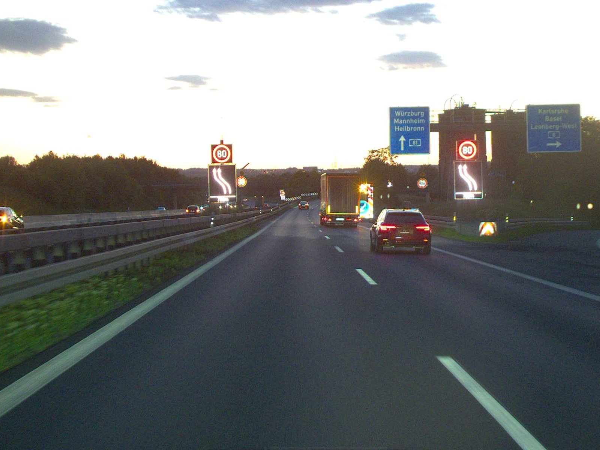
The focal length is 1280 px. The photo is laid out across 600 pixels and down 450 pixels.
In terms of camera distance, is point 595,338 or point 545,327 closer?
point 595,338

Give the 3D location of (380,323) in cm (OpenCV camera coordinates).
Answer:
(104, 125, 1651)

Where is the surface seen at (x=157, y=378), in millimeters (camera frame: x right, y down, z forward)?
(-1234, 1327, 11169)

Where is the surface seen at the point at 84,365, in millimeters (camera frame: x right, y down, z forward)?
(-2028, 1308, 12104)

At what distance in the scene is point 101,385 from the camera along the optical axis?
10.8 metres

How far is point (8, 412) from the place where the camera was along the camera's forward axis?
9348mm

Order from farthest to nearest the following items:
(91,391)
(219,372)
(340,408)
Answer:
(219,372) > (91,391) > (340,408)

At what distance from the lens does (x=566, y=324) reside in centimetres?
1647

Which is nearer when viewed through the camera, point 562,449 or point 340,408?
point 562,449

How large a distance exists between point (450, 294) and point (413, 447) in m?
13.8

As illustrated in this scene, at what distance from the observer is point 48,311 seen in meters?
15.4

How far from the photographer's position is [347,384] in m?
10.9

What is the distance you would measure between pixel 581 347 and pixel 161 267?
15.0m

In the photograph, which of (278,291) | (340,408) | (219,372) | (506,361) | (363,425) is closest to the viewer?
(363,425)

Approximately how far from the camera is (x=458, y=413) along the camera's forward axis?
9288mm

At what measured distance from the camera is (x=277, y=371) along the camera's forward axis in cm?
1168

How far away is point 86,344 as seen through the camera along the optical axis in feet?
44.9

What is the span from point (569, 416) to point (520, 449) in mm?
1486

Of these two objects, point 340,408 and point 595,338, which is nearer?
point 340,408

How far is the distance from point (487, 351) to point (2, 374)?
16.8 feet

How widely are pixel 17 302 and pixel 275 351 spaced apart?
2852 millimetres

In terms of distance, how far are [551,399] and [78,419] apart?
12.1 ft

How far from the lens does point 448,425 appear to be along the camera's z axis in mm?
8884
